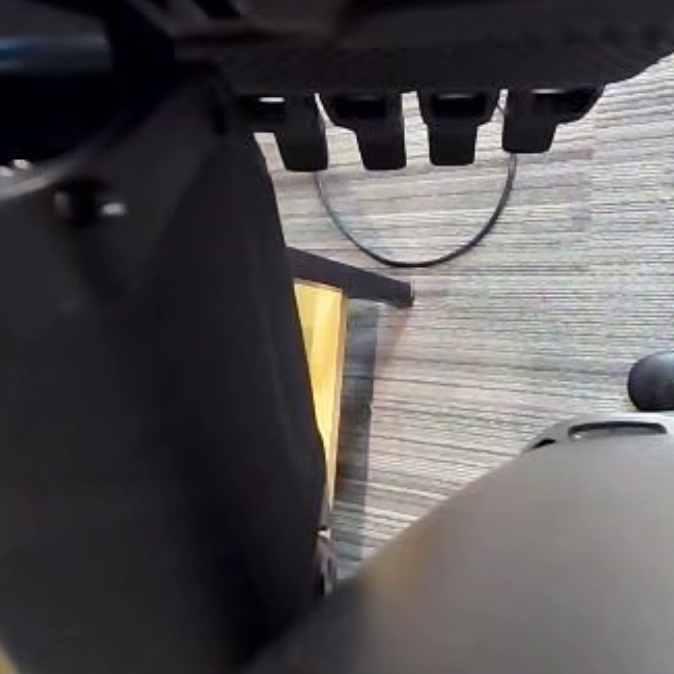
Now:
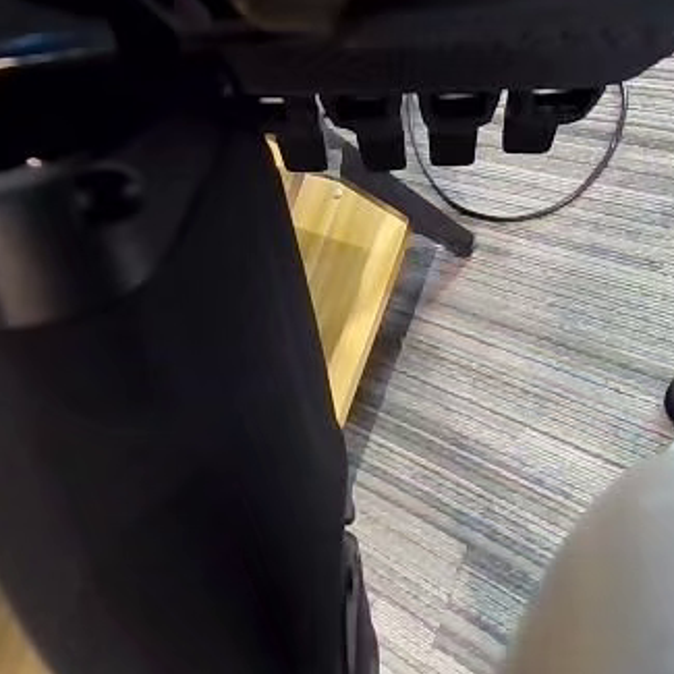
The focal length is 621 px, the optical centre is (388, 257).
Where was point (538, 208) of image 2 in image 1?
[461, 244]
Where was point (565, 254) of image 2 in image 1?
[498, 280]
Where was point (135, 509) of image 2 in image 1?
on the gripper
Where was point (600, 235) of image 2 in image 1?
[524, 254]
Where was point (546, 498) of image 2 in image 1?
hidden
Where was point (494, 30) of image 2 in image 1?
on the gripper
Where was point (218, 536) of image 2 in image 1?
on the gripper
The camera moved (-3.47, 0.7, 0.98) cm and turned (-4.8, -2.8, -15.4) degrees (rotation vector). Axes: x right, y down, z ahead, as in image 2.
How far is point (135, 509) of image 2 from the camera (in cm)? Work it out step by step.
Match in image 1: it moves with the camera, so can't triangulate
Estimated depth ~ 4.9 cm
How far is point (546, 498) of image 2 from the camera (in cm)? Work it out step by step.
Match in image 1: hidden, so can't triangulate
Estimated depth ~ 57.0 cm
